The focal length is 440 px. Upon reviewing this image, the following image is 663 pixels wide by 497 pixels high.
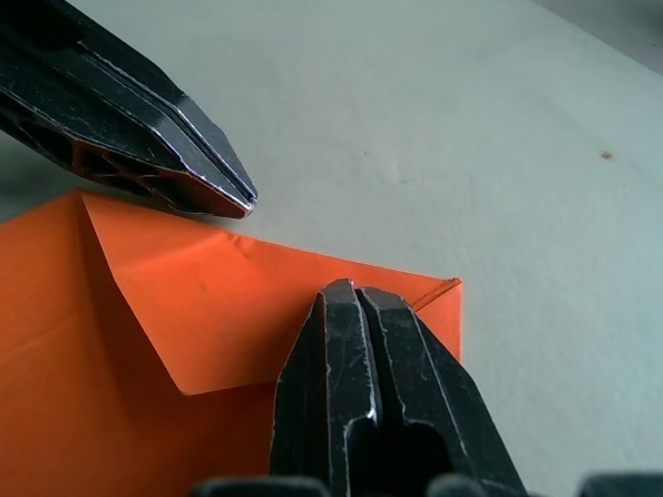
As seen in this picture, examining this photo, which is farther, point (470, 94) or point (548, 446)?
point (470, 94)

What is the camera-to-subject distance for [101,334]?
95mm

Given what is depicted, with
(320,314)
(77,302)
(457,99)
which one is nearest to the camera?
(320,314)

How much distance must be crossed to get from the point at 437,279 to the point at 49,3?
112mm

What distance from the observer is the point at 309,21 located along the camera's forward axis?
0.182m

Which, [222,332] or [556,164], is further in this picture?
[556,164]

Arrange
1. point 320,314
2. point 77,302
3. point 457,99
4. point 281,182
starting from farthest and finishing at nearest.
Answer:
point 457,99 > point 281,182 > point 77,302 > point 320,314

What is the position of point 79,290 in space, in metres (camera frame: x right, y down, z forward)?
(-0.058, 0.010, 0.100)

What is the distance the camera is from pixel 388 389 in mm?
63

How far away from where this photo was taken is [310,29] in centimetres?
17.9

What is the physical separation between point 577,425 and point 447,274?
0.044 metres

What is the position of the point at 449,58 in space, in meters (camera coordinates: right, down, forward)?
(0.048, -0.076, 0.174)

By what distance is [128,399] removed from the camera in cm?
8.9

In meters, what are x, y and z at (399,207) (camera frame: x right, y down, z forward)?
(0.020, -0.012, 0.129)

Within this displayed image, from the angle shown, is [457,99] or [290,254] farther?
[457,99]

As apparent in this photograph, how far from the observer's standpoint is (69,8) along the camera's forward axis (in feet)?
0.320

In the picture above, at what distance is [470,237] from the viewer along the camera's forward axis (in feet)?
0.404

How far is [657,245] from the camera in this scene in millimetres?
124

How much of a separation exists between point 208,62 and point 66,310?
0.347 ft

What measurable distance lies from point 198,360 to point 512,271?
8.2 centimetres

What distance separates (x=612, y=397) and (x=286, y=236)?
0.087m

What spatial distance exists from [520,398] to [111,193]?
12.4 centimetres

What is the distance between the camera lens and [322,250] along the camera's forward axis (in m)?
0.119
